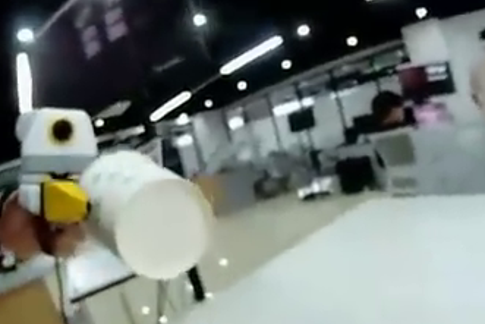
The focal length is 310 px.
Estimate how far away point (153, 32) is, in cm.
56.4
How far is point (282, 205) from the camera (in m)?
5.140
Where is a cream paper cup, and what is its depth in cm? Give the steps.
Location: (150, 216)
Edges: (111, 249), (177, 176)
Span in the image = sqrt((177 - 111)^2 + (249 - 176)^2) = 98 px
Actual span: about 4.8 cm
Distance from the camera = focal length * actual span / span in the image = 310 * 4.8 / 98 = 15.2 cm
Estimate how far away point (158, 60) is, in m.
0.585
